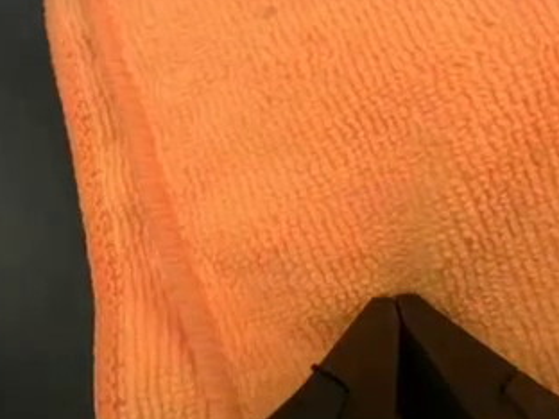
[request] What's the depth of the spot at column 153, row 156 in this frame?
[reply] Around 0.121m.
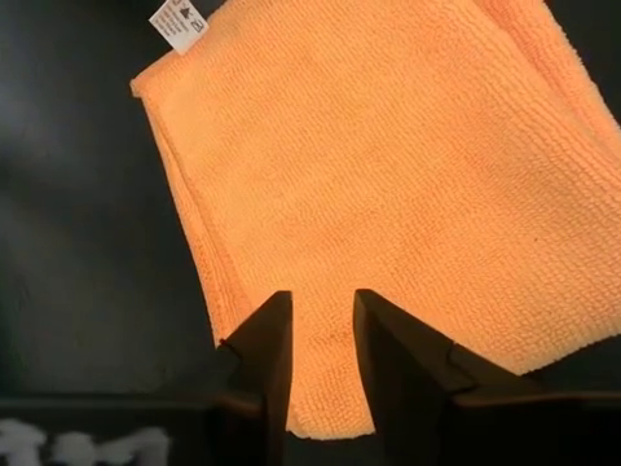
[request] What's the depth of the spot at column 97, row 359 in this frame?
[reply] Around 0.210m.
